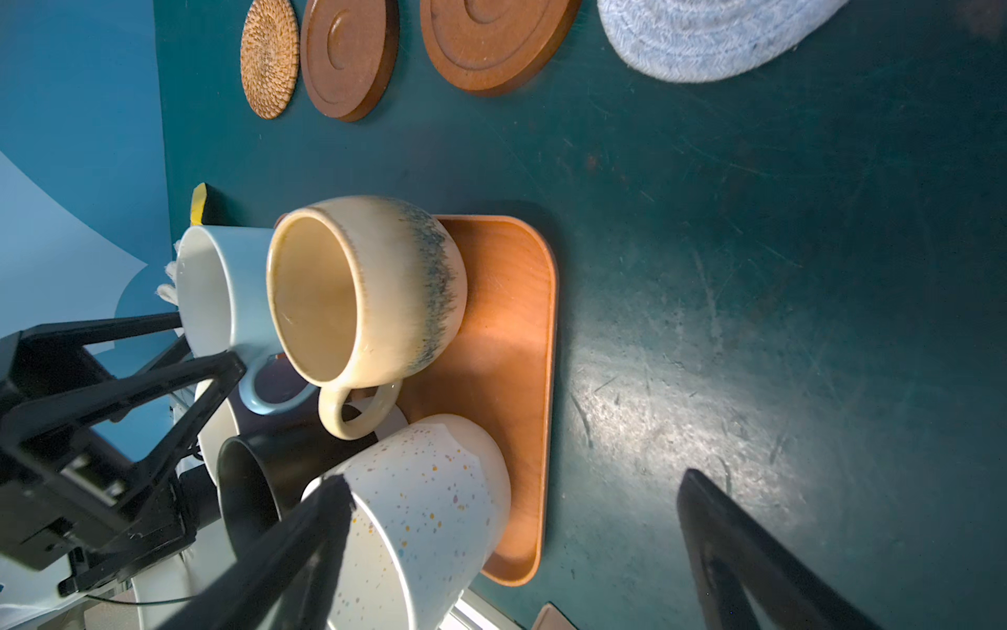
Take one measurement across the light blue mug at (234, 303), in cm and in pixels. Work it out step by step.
Real span ~ 12.0 cm
Edges: (213, 226), (265, 414)
Apparent span = sqrt((265 - 213)**2 + (414 - 226)**2) = 195 px
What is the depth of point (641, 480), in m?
0.188
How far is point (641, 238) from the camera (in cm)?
17.8
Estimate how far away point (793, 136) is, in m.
0.144
